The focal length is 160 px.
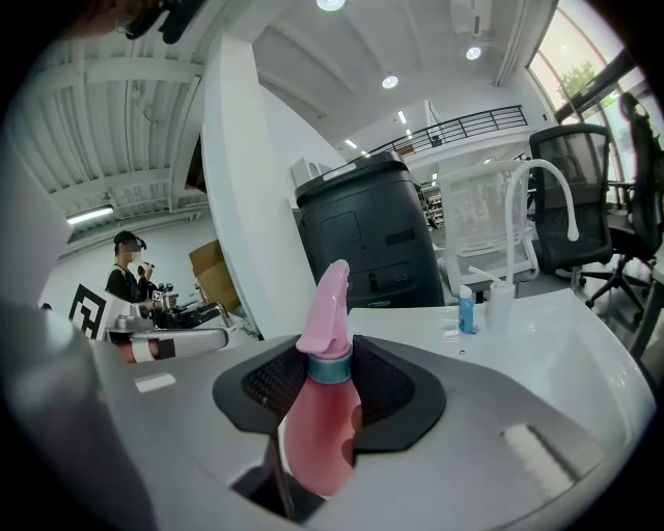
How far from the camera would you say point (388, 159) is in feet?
1.580

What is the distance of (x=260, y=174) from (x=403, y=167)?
56.1 centimetres

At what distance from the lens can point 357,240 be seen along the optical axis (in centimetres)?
62.5

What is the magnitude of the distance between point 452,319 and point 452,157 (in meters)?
5.944

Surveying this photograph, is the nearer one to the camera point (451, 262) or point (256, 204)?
point (256, 204)

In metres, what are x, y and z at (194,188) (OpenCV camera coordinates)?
(-2.422, -1.266, 2.071)

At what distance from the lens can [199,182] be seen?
200.8cm

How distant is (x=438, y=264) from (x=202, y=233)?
171.45 inches

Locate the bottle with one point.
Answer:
[322, 437]

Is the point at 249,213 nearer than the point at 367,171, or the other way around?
the point at 249,213

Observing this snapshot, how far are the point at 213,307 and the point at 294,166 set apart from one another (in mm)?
1966

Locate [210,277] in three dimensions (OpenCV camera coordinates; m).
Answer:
(-1.164, 0.163, 1.263)

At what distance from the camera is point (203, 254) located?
1169mm

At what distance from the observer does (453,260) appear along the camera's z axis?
2.005 feet

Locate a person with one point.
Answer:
[126,260]

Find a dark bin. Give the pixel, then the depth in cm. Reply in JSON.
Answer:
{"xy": [375, 245], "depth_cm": 60.7}

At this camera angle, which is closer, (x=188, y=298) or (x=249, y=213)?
(x=249, y=213)

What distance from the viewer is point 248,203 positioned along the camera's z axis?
490 mm

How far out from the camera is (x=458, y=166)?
12.349 feet

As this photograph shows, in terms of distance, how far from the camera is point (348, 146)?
507.5 centimetres
